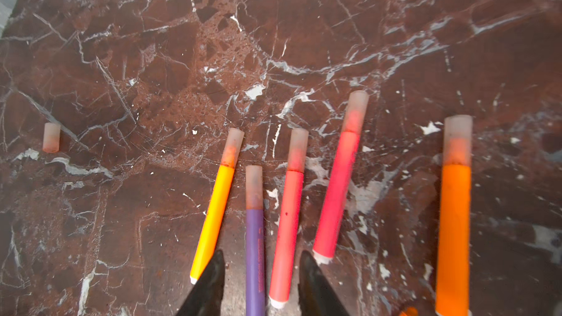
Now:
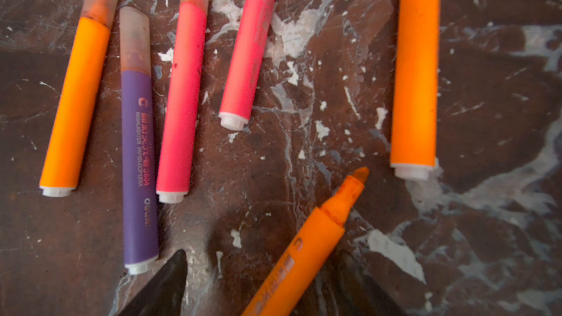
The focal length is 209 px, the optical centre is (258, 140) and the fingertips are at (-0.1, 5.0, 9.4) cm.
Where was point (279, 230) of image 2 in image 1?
out of view
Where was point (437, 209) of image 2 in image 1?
out of view
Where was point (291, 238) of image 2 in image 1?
out of view
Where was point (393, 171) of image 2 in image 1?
out of view
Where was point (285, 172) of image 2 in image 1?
[357, 297]
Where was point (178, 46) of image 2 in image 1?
[286, 199]
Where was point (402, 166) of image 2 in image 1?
out of view
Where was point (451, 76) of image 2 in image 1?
[480, 251]
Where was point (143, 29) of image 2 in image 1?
[260, 177]
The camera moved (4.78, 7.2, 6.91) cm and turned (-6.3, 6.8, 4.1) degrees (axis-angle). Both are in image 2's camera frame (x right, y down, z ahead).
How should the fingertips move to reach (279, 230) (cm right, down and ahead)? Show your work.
Match in image 1: out of view, so can't triangulate
Estimated depth: about 10.3 cm
Right of the camera: about 1.0 cm
Down from the camera: about 4.2 cm
From the fingertips = (right, down, depth) - fingertips = (1.0, 4.2, 10.3) - (-0.1, 5.0, 9.4) = (1.1, -0.8, 0.9) cm
Between the fingers? maybe
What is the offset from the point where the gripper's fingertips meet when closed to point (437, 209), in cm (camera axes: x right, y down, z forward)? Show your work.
Match in image 1: out of view, so can't triangulate
Estimated depth: about 9.3 cm
Right of the camera: about 8.0 cm
Down from the camera: about 2.9 cm
From the fingertips = (right, down, depth) - fingertips = (8.0, 2.9, 9.3) - (-0.1, 5.0, 9.4) = (8.1, -2.1, -0.1) cm
Between the fingers? no
